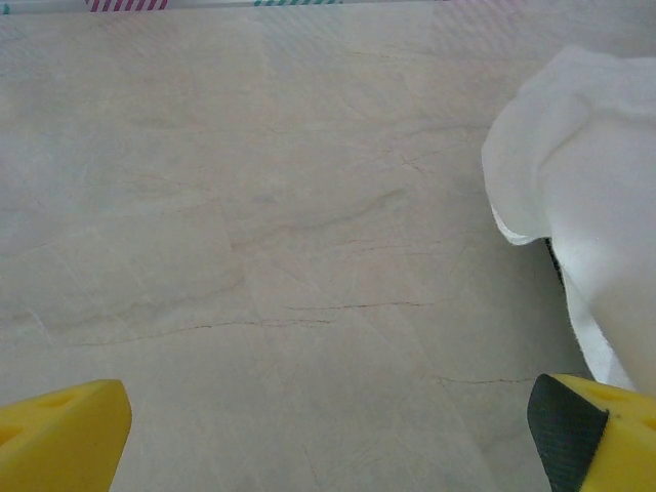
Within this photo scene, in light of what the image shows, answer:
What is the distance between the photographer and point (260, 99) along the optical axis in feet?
0.92

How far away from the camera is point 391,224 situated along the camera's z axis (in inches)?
7.94

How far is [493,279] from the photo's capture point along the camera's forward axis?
0.18 metres

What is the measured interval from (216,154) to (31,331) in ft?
0.44

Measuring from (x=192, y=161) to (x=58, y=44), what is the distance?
23.7 centimetres

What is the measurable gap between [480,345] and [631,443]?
97 mm

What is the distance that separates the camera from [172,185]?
233mm

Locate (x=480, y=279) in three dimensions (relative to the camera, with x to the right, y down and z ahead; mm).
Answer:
(70, 14, 179)

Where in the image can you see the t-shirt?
(584, 185)

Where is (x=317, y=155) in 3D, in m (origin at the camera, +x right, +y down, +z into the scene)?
(-0.004, -0.055, 0.239)

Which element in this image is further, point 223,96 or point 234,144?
point 223,96

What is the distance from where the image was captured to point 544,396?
8.8 cm

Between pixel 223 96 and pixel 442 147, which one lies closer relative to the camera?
pixel 442 147

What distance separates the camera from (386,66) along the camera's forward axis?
0.29 metres

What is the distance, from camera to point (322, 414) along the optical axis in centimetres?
14.9

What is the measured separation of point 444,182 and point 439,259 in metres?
0.05

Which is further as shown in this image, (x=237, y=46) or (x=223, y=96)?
(x=237, y=46)

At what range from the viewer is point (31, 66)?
0.34m
